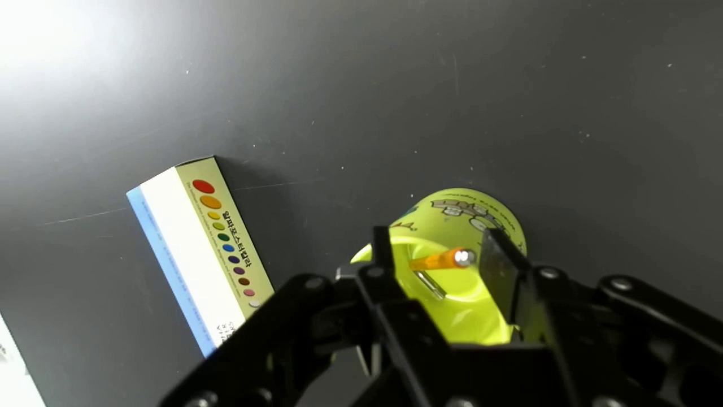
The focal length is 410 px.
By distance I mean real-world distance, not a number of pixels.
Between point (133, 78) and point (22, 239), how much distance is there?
0.34 m

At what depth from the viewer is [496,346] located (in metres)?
0.10

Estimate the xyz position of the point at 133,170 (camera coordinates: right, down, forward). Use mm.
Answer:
(-230, -35, 413)

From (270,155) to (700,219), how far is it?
11.14 inches

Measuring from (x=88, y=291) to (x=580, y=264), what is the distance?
0.55 meters

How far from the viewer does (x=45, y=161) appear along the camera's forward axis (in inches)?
18.67

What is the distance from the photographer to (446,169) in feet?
0.90

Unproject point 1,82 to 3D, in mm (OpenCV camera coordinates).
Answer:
(-404, -138, 464)

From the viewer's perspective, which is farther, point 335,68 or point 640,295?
point 335,68

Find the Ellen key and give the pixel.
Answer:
[436,261]

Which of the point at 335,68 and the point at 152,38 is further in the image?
the point at 152,38

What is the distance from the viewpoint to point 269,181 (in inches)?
13.49

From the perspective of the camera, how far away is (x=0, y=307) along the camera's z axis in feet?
2.12

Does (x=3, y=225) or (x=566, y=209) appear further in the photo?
(x=3, y=225)

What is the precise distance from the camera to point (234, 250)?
34.9cm

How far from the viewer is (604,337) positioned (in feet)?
0.30

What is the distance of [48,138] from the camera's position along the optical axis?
457mm

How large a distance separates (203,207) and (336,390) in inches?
8.06
